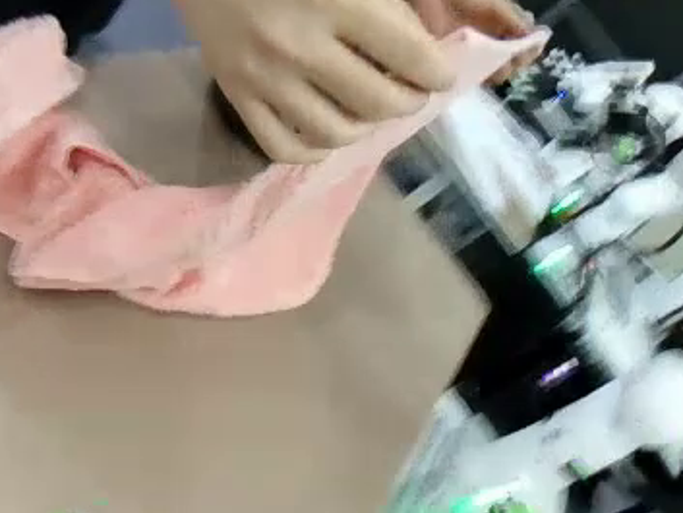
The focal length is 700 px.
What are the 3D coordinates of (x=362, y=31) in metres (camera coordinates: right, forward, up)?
(0.011, 0.311, 0.103)

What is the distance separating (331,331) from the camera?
80.4 centimetres

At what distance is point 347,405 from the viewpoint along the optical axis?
29.18 inches

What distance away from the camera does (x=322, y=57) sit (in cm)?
31.5

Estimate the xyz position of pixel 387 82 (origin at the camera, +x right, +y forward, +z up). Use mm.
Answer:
(22, 326, 82)

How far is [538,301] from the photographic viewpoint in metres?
1.996

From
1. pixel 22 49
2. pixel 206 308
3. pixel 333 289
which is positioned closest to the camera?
pixel 22 49

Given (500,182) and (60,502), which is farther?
(500,182)

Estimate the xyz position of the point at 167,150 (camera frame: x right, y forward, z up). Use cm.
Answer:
(-19.5, 77.6, 12.3)

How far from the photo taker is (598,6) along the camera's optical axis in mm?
4257

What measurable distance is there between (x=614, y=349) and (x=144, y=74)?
1.705 meters

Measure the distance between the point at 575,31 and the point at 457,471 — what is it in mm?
4004

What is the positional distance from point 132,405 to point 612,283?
89.61 inches

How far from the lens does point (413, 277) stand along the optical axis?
41.22 inches

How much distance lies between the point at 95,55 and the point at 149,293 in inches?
13.85

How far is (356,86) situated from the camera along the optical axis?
12.64 inches

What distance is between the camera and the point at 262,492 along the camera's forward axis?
1.905 ft

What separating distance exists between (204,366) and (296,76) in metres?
0.363

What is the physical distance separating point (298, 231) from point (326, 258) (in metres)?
0.064

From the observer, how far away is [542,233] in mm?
2184

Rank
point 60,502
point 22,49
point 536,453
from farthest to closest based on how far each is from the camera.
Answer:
1. point 536,453
2. point 22,49
3. point 60,502

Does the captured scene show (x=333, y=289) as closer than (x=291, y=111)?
No

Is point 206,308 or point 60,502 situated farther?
point 206,308
